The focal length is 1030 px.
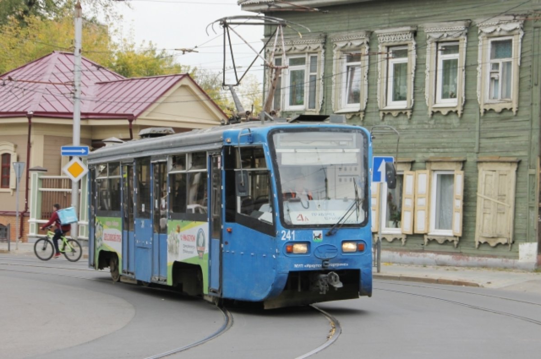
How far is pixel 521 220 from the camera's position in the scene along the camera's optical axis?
27188 mm

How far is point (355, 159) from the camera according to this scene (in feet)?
49.7

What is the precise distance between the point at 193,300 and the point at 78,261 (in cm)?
1240

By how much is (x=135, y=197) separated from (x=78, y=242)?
37.1 feet

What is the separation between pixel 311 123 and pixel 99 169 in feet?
26.3

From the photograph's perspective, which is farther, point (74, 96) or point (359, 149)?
point (74, 96)

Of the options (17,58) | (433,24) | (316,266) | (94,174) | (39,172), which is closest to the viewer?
(316,266)

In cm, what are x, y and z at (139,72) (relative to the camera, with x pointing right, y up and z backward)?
(-833, 682, -6538)

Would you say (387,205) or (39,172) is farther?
(39,172)

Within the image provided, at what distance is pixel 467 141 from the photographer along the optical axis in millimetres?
28750

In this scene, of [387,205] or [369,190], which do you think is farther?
[387,205]

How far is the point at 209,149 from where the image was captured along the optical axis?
16188 mm

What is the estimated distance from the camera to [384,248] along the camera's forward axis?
30.7 metres

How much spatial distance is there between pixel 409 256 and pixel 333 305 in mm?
13376

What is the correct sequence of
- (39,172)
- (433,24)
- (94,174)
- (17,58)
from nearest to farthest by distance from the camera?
(94,174) → (433,24) → (39,172) → (17,58)

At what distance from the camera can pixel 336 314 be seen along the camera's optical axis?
1549cm

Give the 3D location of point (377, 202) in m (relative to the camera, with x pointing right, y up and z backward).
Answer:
(3.24, -0.71, -31.09)

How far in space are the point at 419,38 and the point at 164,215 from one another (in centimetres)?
1421

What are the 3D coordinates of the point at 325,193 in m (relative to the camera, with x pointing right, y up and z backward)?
(0.79, -0.21, -14.79)

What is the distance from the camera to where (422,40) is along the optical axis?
29828 millimetres

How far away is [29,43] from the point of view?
5922cm

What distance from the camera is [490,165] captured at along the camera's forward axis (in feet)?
91.9

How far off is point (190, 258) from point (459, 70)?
14.5m
